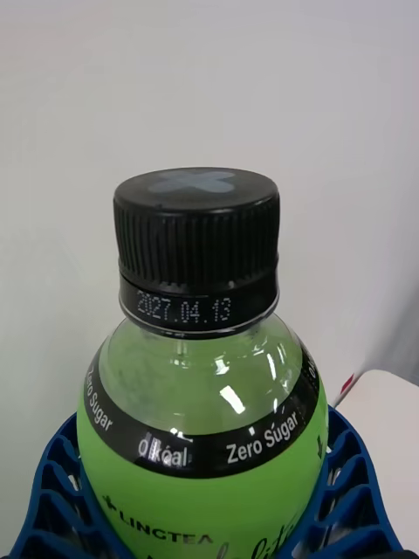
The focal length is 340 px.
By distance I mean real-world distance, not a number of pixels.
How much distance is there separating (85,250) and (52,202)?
27mm

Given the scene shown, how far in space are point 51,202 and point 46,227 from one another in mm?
11

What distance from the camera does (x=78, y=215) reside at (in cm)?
15.8

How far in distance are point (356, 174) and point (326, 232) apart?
0.202 ft

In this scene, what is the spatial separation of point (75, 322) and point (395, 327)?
0.591m

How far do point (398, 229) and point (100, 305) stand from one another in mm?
413

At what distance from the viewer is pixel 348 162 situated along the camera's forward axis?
0.993 ft

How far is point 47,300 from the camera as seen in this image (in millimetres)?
162

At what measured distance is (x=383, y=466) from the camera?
48.5 cm

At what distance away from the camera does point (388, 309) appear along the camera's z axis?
537 mm

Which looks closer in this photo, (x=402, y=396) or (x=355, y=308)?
(x=355, y=308)

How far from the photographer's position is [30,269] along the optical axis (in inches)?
6.02

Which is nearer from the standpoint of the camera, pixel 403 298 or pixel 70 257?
pixel 70 257

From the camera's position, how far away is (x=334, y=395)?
0.545 meters

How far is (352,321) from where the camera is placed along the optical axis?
0.460m

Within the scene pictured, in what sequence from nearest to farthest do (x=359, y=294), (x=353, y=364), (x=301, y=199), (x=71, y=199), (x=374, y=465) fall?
(x=71, y=199) < (x=301, y=199) < (x=359, y=294) < (x=374, y=465) < (x=353, y=364)

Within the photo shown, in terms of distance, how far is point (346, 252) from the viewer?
0.369 m

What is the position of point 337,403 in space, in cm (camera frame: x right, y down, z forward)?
(21.9, 20.8, 57.9)

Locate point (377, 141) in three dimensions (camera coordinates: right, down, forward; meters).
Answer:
(0.163, -0.134, 0.327)

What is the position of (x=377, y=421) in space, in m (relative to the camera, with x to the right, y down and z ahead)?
(0.271, 0.224, 0.545)

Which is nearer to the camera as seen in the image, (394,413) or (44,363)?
(44,363)

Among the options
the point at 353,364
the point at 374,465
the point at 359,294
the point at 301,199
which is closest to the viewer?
the point at 301,199

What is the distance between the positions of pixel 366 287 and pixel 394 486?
0.275m
